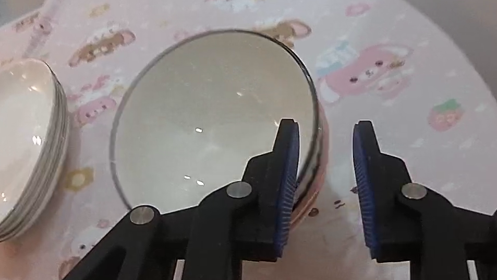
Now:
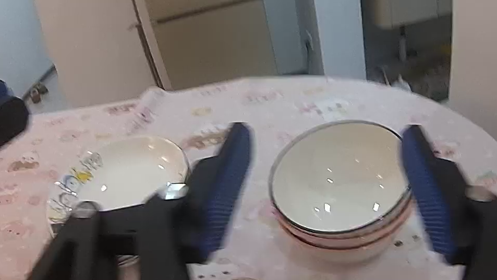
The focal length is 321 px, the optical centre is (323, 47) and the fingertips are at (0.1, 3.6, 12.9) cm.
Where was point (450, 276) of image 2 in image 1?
[380, 272]
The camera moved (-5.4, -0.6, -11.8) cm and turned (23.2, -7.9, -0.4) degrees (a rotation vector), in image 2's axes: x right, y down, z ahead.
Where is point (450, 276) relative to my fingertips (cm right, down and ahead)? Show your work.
Same point in image 1: (380, 272)
Lens distortion: large, but it mostly cancels out here
Corrected for the turn = (380, 272) rotated by (-23.2, 7.9, 0.4) degrees = (472, 590)
Parallax in y = 590 - 276 = 314 px
Pixels from centre = 590 - 47 = 543 px
Depth = (focal length * move down - pixels from centre * move ahead) / parallax = (321 * (-0.6) - 543 * (-11.8)) / 314 = (-192.6 - (-6407.4)) / 314 = 6214.8 / 314 = 19.8 cm
Right of the camera: about 10.4 cm
Down from the camera: about 18.7 cm
From the fingertips = (right, down, depth) - fingertips = (10.4, 18.7, 19.8) - (0.1, 3.6, 12.9) = (10.3, 15.1, 6.9) cm
If I closed now, would that point be between the fingertips? no
